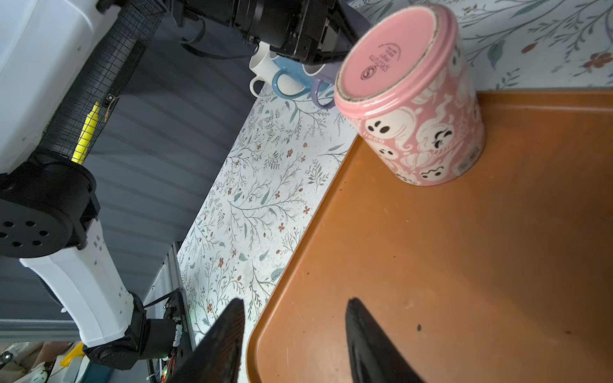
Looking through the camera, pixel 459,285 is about 0.166 meters away.
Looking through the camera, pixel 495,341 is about 0.143 meters away.
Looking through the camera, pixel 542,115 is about 0.169 meters away.
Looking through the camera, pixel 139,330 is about 0.378 meters away.
